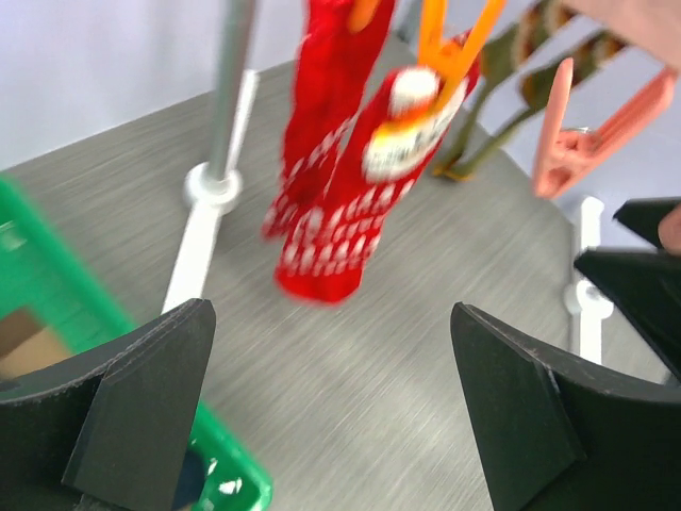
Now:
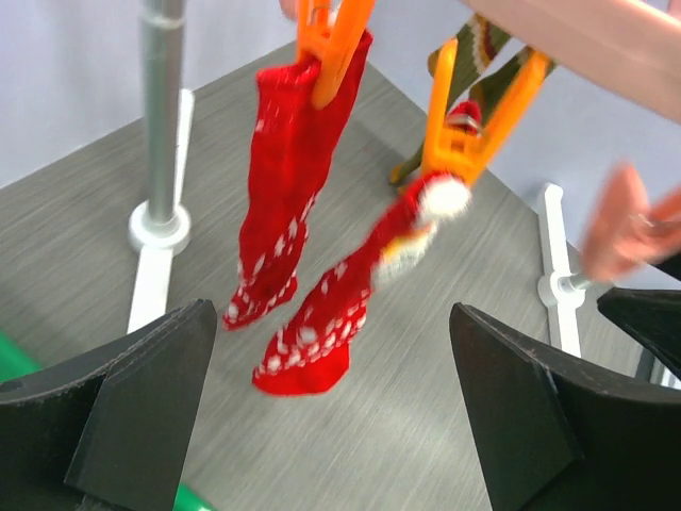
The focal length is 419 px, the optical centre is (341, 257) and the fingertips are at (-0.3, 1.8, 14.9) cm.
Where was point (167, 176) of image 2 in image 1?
[226, 136]
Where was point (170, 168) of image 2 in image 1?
[228, 132]
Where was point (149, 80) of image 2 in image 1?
[224, 44]
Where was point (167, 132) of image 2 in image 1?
[231, 96]
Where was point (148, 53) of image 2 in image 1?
[226, 19]
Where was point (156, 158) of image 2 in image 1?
[220, 115]
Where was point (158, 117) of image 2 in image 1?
[228, 78]
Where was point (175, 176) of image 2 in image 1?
[231, 141]
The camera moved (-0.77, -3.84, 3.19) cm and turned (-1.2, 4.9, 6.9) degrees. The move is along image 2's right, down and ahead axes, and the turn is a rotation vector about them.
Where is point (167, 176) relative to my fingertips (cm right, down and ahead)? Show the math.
Match in image 1: (226, 136)
Lens distortion: small
Corrected for the turn = (226, 136) rotated by (1.2, -4.9, -6.9) degrees = (171, 140)
Disparity in y = 140 - 176 = -36 px
Pixels from centre = 140 - 257 = -117 px
Depth = (focal length * move down - pixels from centre * move ahead) / disparity = (419 * (-3.84) - (-117) * 3.19) / (-36) = (-1608.96 - (-373.23)) / (-36) = -1235.73 / (-36) = 34.3 cm
Right of the camera = (x - centre x) * depth / focal length = (167 - 341) * 34.3 / 419 = -14.2 cm
Down from the camera = (y - centre y) * depth / focal length = (176 - 257) * 34.3 / 419 = -6.6 cm
From the fingertips = (right, down, depth) - fingertips = (-14.2, -6.6, 34.3) - (-0.3, 1.8, 14.9) = (-13.9, -8.4, 19.4) cm
Between the fingers? no
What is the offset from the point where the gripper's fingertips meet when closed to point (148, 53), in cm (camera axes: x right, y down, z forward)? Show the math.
Match in image 1: (226, 19)
Lens distortion: small
Corrected for the turn = (226, 19) rotated by (1.2, -4.9, -6.9) degrees = (155, 18)
Disparity in y = 18 - 53 = -35 px
Pixels from centre = 18 - 257 = -239 px
Depth = (focal length * move down - pixels from centre * move ahead) / disparity = (419 * (-3.84) - (-239) * 3.19) / (-35) = (-1608.96 - (-762.41)) / (-35) = -846.55 / (-35) = 24.2 cm
Right of the camera ~ -11.3 cm
Down from the camera ~ -11.9 cm
From the fingertips = (right, down, depth) - fingertips = (-11.3, -11.9, 24.2) - (-0.3, 1.8, 14.9) = (-11.0, -13.7, 9.3) cm
Between the fingers? no
